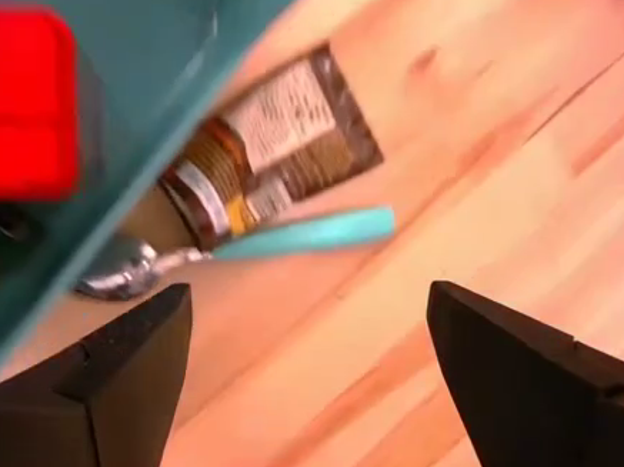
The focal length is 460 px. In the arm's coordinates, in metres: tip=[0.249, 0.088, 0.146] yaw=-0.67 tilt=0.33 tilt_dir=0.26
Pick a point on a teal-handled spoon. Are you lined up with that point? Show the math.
Teal-handled spoon: at (280, 233)
Spot straight below the gripper: (237, 234)
Offset right in the image ≈ 0.025 m
Offset up in the image ≈ -0.002 m
Image right, in the arm's axes = (cos(yaw), sin(yaw)) = (cos(-0.67), sin(-0.67)) = (0.784, -0.621)
Image up, in the arm's axes = (-sin(yaw), cos(yaw)) = (0.621, 0.784)
Move = offset right × image right + offset up × image up = 0.025 × (0.784, -0.621) + (-0.002) × (0.621, 0.784) = (0.018, -0.017) m
New position = tip + move = (0.249, 0.088) + (0.018, -0.017) = (0.267, 0.071) m
Length of the move = √(0.018² + (-0.017)²) = 0.025 m
Lined up (within 0.02 m)? 0.025 ≥ 0.02, so no
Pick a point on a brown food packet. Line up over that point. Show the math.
Brown food packet: at (273, 144)
Spot straight below the gripper: (237, 234)
Offset right in the image ≈ 0.021 m
Offset up in the image ≈ 0.047 m
Image right, in the arm's axes = (cos(yaw), sin(yaw)) = (cos(-0.67), sin(-0.67)) = (0.784, -0.621)
Image up, in the arm's axes = (-sin(yaw), cos(yaw)) = (0.621, 0.784)
Move = offset right × image right + offset up × image up = 0.021 × (0.784, -0.621) + 0.047 × (0.621, 0.784) = (0.046, 0.024) m
New position = tip + move = (0.249, 0.088) + (0.046, 0.024) = (0.295, 0.112) m
Length of the move = √(0.046² + 0.024²) = 0.052 m
Already lined up (within 0.02 m)? 0.052 ≥ 0.02, so no
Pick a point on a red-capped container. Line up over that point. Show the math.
Red-capped container: at (0, 99)
Spot straight below the gripper: (237, 234)
Offset right in the image ≈ -0.090 m
Offset up in the image ≈ 0.057 m
Image right, in the arm's axes = (cos(yaw), sin(yaw)) = (cos(-0.67), sin(-0.67)) = (0.784, -0.621)
Image up, in the arm's axes = (-sin(yaw), cos(yaw)) = (0.621, 0.784)
Move = offset right × image right + offset up × image up = -0.090 × (0.784, -0.621) + 0.057 × (0.621, 0.784) = (-0.035, 0.101) m
New position = tip + move = (0.249, 0.088) + (-0.035, 0.101) = (0.214, 0.189) m
Length of the move = √((-0.035)² + 0.101²) = 0.107 m
Already lined up (within 0.02 m)? 0.107 ≥ 0.02, so no
